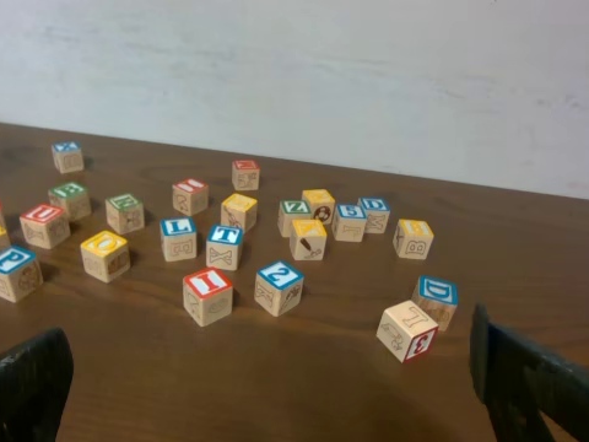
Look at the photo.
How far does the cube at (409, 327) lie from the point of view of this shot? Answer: about 11.7 inches
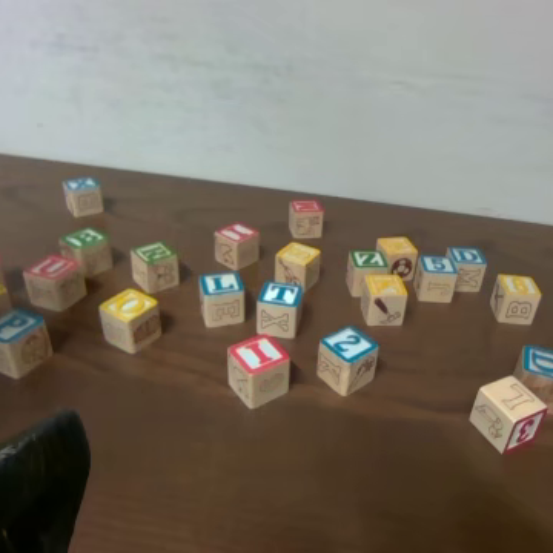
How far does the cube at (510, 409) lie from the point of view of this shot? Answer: about 11.7 inches
